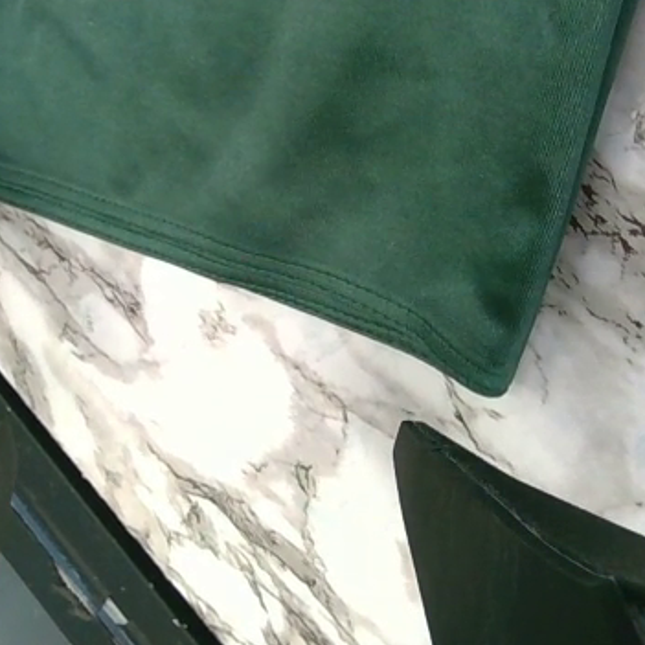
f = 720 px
How far must I translate sideways so my jaws align with the cloth near 326,105?
right by 3.1 centimeters
I need to line up with the marble. How far sideways?
right by 0.7 centimeters
How far must I push the gripper forward so the fingertips line up with the cloth near 326,105?
around 8.3 centimeters
how far forward along the gripper's axis is the marble relative to the finger tips
around 6.7 centimeters
